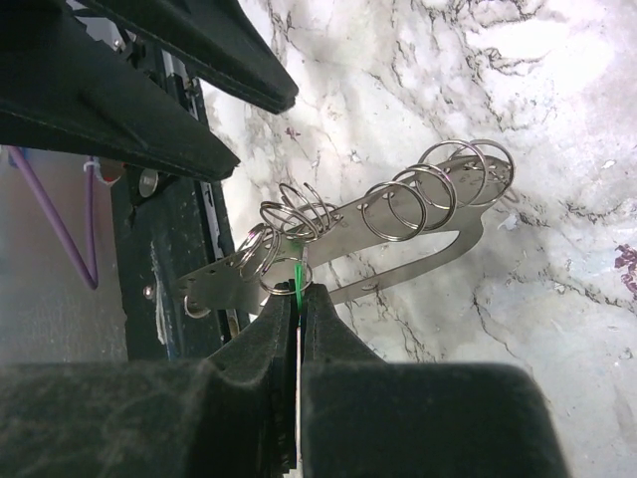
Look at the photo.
sensor-to-point (45, 354) distance: 45.8 centimetres
sensor-to-point (69, 68) distance: 11.5 centimetres
sensor-to-point (300, 168) distance: 26.1 centimetres
sensor-to-point (18, 172) distance: 59.2 centimetres
sensor-to-point (604, 214) distance: 15.9 centimetres
